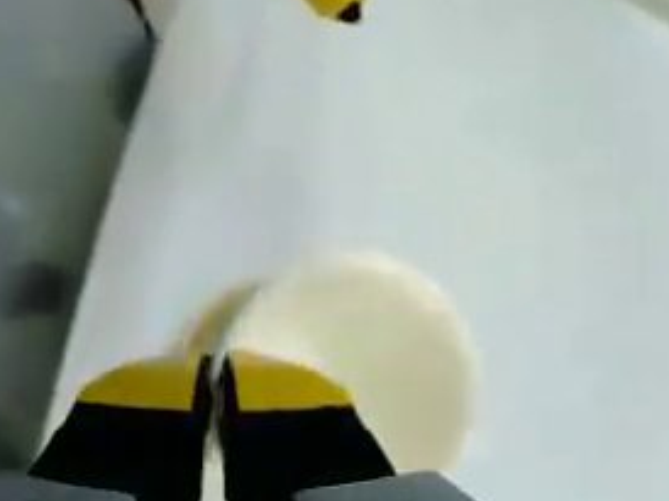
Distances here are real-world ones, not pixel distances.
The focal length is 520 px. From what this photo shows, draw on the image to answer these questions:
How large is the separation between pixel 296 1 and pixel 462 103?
144 millimetres

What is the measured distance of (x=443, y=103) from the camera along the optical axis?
0.359 m

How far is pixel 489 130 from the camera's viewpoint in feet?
1.207

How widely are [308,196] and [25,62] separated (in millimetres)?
175

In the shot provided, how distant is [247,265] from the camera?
27.9 cm

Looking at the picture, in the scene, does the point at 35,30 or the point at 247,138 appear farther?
the point at 247,138

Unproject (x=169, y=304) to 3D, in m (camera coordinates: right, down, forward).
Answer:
(-0.083, 0.030, 0.259)

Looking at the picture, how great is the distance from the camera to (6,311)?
0.237 meters

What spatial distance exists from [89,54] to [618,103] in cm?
46.7

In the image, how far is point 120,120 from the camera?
294mm

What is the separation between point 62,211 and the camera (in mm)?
264

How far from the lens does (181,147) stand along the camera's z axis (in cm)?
28.2

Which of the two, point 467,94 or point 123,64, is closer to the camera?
point 123,64

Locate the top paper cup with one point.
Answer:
(374,345)

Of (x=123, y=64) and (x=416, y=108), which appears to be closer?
(x=123, y=64)

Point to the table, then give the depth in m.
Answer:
(574,194), 0.383 m

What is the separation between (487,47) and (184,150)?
10.47 inches

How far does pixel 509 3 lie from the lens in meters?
0.427

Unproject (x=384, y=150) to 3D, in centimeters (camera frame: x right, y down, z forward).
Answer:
(3.3, -6.3, 33.0)
